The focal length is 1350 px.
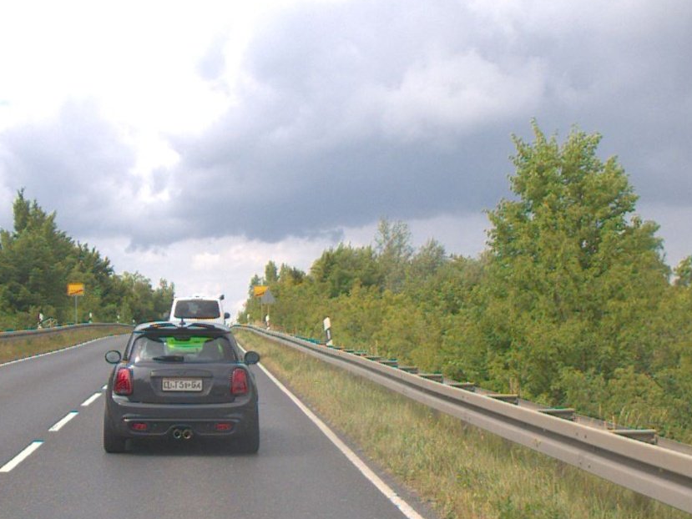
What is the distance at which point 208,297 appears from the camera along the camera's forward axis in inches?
1744

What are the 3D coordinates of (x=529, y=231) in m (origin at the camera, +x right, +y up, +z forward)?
(2.86, 0.41, 21.65)

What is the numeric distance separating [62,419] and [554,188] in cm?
850

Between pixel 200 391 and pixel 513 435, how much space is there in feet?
12.9

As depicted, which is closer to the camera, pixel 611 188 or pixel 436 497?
pixel 436 497

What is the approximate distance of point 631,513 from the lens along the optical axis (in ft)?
29.2

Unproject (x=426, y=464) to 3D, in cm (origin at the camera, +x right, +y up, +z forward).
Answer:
(77, -187, 1298)

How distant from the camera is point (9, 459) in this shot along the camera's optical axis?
1386cm

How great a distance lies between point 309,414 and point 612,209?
5300 millimetres

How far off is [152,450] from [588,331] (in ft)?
20.4

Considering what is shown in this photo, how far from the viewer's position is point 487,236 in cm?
2249

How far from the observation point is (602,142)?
2248 cm

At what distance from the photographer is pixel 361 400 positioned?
807 inches

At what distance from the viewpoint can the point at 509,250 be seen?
22.2 meters

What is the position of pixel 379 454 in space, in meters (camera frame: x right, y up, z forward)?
(0.35, -2.00, 14.56)

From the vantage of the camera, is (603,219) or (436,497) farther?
(603,219)

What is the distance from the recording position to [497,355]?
19824mm

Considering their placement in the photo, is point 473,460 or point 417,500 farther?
point 473,460

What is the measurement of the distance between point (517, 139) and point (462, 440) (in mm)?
10342

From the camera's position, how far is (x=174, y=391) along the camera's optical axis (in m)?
14.0

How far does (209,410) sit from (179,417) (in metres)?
0.35

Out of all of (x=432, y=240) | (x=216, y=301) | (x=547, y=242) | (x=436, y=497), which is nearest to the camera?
(x=436, y=497)

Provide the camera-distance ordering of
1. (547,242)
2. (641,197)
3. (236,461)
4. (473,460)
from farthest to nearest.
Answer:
(641,197) → (547,242) → (236,461) → (473,460)
